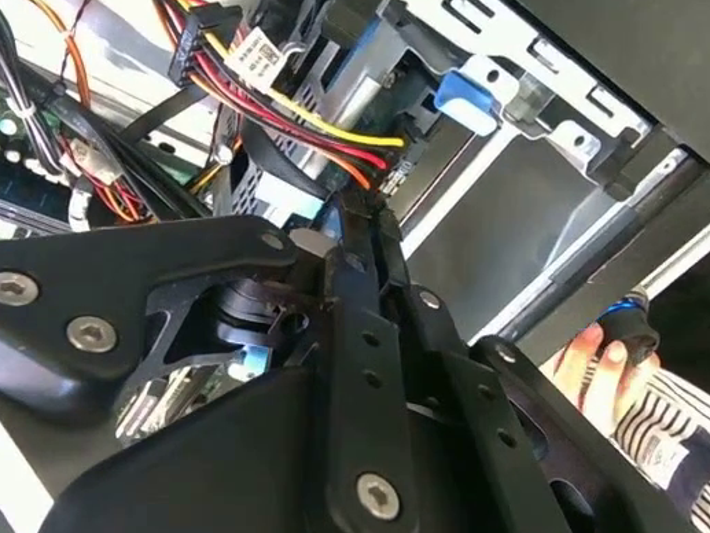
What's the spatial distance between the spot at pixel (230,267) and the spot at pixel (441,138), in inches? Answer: Estimated: 3 inches.
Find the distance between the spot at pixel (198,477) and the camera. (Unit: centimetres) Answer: Close to 6 centimetres.
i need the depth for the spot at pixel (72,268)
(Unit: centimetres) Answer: I'd estimate 8 centimetres.
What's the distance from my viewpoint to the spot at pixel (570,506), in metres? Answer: The depth is 0.10 metres.
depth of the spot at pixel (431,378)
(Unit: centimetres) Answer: That's 10 centimetres.
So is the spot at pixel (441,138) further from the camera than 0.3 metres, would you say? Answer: No.
